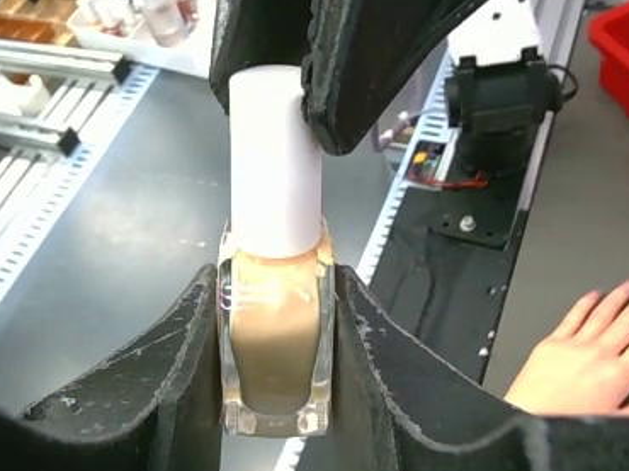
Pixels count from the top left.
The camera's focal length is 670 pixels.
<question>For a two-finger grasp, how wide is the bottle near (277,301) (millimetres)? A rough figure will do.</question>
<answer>20</answer>
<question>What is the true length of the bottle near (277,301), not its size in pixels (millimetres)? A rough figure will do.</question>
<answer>66</answer>
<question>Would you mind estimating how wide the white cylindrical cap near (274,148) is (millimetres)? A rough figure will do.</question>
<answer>14</answer>
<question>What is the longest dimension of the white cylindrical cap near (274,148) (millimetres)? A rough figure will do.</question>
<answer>32</answer>
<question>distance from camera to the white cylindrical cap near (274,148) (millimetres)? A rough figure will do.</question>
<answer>105</answer>
